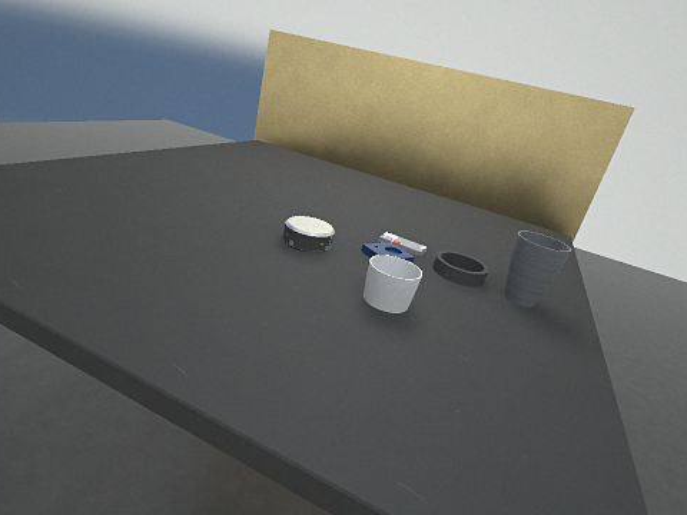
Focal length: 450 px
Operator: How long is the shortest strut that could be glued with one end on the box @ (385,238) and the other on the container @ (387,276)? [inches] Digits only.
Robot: 7
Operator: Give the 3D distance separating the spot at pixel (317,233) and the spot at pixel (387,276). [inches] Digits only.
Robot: 7
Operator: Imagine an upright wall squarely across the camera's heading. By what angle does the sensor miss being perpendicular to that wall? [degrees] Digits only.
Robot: 68
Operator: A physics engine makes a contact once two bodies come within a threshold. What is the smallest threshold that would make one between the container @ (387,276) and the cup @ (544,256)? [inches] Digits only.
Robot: 7
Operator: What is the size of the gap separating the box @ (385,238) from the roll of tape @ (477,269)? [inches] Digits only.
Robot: 1
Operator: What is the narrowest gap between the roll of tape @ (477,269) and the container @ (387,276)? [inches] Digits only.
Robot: 5
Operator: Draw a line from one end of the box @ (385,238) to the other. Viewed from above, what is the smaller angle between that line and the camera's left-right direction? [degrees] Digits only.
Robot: 25
